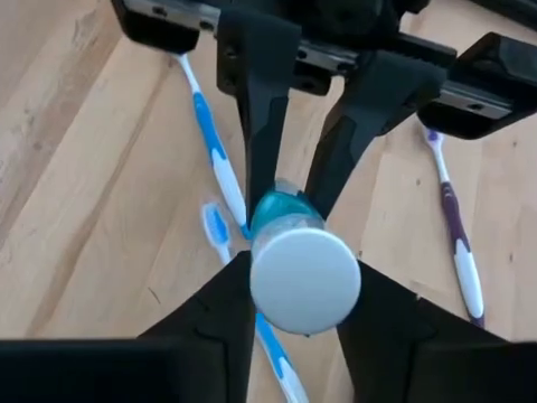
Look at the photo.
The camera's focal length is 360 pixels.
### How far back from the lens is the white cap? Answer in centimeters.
The camera is 6.9 cm from the white cap.

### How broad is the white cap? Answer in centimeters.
My estimate is 2.1 cm.

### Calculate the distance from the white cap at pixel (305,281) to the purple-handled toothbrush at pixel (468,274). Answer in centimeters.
roughly 27.0 cm

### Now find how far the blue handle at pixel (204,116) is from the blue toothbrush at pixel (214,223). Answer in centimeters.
Best guess: 8.3 cm.

